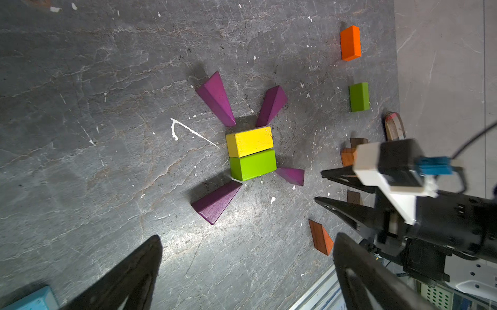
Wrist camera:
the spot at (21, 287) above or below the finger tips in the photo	Below.
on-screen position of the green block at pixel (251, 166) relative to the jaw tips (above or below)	Above.
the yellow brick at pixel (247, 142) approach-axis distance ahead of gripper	14.3 centimeters.
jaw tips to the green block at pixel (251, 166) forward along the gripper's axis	13.2 centimeters.
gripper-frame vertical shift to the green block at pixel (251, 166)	Down by 3.5 centimeters.
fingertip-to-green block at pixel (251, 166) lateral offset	Right by 0.5 centimeters.
